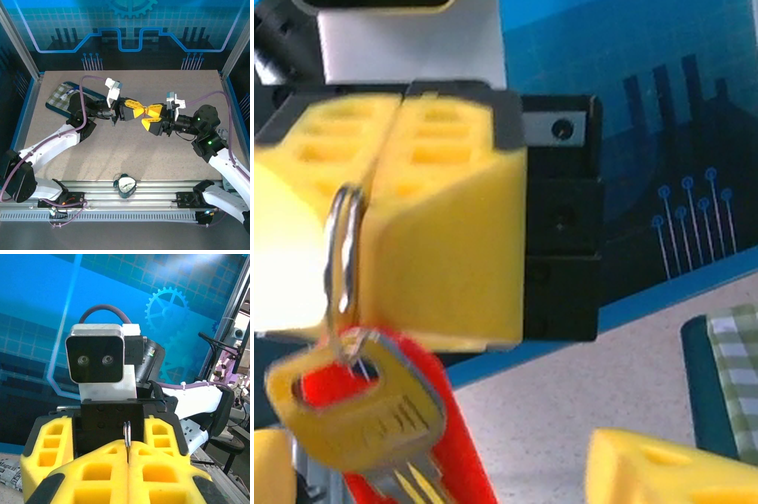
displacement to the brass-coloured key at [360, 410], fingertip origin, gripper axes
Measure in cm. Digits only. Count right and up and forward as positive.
[-1.0, +2.1, -1.2]

